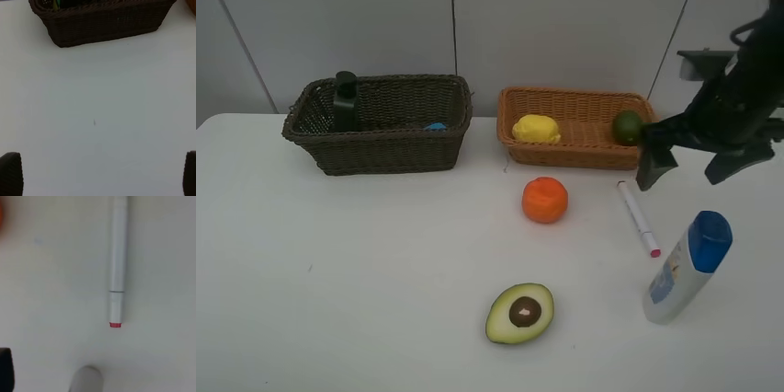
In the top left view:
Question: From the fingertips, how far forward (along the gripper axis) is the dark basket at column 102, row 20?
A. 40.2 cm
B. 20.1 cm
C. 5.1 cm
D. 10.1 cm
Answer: A. 40.2 cm

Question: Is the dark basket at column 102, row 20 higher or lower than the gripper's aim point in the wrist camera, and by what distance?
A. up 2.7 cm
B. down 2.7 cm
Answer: A. up 2.7 cm

